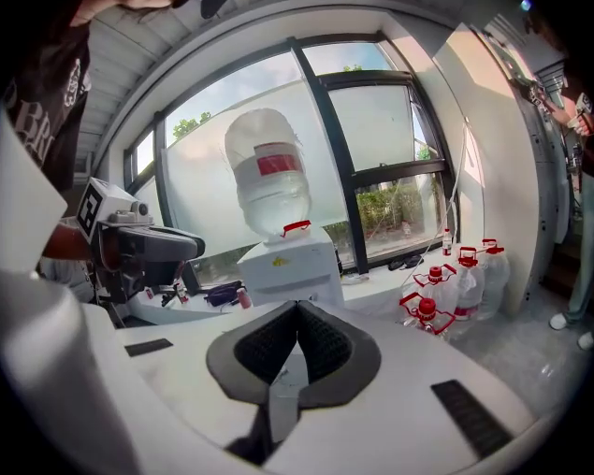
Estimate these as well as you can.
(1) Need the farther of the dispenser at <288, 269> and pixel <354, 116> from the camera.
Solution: Pixel <354, 116> is farther.
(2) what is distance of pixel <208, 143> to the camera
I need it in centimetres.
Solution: Estimated at 101.3 centimetres.
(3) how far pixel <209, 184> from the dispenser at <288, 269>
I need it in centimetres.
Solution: About 115.8 centimetres apart.
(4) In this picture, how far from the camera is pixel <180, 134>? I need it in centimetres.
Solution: Around 101.9 centimetres.
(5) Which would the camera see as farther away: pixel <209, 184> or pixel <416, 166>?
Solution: Probably pixel <209, 184>.
